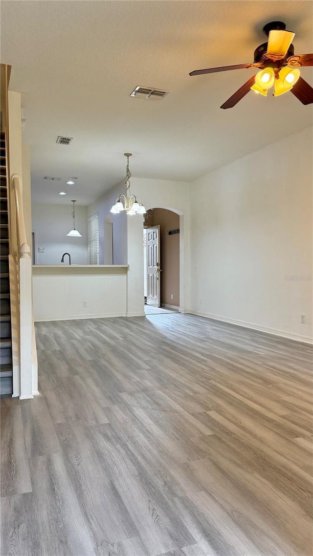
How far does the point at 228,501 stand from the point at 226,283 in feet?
16.9

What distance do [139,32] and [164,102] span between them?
1205mm

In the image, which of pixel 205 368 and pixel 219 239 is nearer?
pixel 205 368

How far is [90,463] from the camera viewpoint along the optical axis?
193cm

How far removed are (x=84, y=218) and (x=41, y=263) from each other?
1.95 metres

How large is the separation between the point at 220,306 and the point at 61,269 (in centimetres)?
323

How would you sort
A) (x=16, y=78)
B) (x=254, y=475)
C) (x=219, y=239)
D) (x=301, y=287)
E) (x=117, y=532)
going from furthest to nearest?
(x=219, y=239) → (x=301, y=287) → (x=16, y=78) → (x=254, y=475) → (x=117, y=532)

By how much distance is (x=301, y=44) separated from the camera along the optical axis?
2.96m

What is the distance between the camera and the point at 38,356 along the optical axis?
4.21 meters

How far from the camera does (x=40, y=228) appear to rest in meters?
10.8

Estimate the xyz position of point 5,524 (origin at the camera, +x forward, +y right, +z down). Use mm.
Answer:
(1471, -626, 1023)

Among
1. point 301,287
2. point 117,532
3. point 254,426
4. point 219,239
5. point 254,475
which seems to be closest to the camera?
point 117,532

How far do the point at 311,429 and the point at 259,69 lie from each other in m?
3.06

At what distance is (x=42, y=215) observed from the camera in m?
10.8

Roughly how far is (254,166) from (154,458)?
4.97 meters

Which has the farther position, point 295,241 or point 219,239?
point 219,239

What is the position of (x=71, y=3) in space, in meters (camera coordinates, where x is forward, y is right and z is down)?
(2.44, -0.59, -1.89)

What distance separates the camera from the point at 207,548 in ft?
4.41

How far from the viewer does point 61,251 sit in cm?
1114

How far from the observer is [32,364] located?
116 inches

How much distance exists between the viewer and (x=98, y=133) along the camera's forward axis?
4.84 meters

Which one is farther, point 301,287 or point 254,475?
point 301,287

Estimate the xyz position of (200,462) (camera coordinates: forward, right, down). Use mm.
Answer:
(1934, 239, 1009)
